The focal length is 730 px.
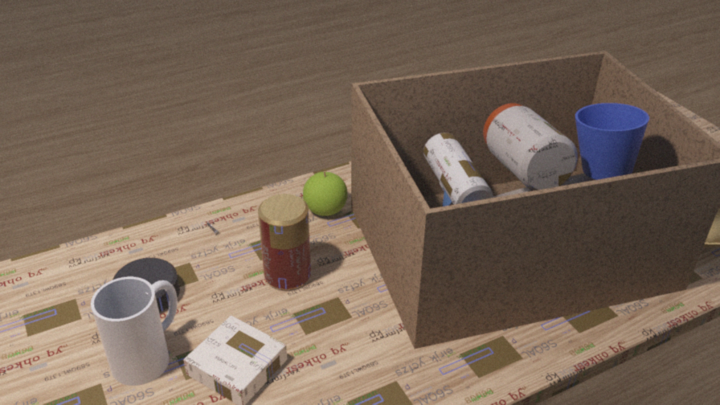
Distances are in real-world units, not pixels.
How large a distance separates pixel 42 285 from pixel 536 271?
0.663m

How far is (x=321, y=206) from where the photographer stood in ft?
3.585

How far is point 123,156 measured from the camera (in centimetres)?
247.1

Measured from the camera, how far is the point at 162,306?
0.956 m

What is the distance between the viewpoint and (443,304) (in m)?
0.884

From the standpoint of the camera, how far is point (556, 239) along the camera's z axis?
2.852ft

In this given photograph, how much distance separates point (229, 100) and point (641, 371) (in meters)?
1.752

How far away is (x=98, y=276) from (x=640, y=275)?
74.0 centimetres

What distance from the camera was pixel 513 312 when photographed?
931mm

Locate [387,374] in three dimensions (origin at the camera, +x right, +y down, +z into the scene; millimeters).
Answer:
(34, 210, 887)

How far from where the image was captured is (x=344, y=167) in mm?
1233

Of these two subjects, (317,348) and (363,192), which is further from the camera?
(363,192)

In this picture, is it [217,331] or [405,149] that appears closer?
[217,331]

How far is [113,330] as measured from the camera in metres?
0.811

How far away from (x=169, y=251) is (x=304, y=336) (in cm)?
26.1

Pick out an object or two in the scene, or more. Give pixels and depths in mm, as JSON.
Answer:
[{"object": "box", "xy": [235, 360], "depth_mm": 865}, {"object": "can", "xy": [455, 169], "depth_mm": 995}, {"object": "mug", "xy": [134, 334], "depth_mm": 820}]

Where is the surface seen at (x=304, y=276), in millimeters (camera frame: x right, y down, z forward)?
(-76, 101, 995)
